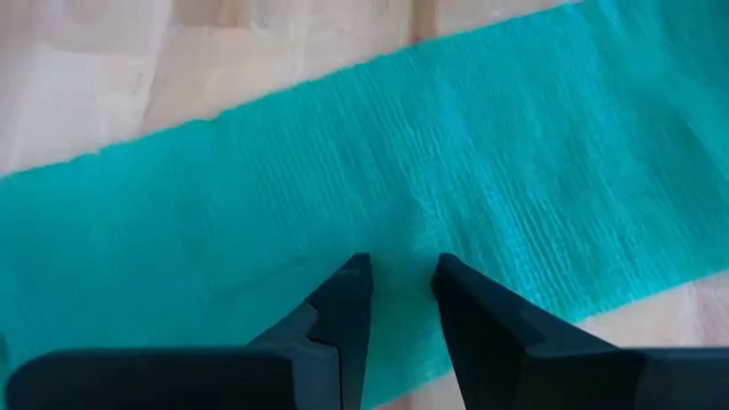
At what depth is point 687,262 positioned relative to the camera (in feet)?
0.361

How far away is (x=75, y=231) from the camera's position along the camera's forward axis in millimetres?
113

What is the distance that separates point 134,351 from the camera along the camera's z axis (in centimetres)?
3.6

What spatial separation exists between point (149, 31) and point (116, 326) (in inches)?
4.00

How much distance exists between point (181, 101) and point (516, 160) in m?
0.113

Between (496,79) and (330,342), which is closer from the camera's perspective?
(330,342)

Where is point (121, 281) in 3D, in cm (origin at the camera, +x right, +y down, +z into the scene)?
(-7.5, 2.3, 11.0)

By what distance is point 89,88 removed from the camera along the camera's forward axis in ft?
0.418

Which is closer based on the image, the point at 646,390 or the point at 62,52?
the point at 646,390

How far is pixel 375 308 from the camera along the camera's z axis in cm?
10.7

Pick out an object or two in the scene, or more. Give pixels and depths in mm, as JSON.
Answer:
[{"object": "bandage", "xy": [398, 216], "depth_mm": 112}]

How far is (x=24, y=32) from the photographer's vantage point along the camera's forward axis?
0.133m

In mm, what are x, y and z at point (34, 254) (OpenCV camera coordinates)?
(-103, 15, 112)

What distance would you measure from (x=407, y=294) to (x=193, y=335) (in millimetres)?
64

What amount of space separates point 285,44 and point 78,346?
0.379 feet

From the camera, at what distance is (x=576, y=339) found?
60 millimetres

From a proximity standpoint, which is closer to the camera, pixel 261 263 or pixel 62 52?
pixel 261 263

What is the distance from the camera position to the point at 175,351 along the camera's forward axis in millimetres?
36
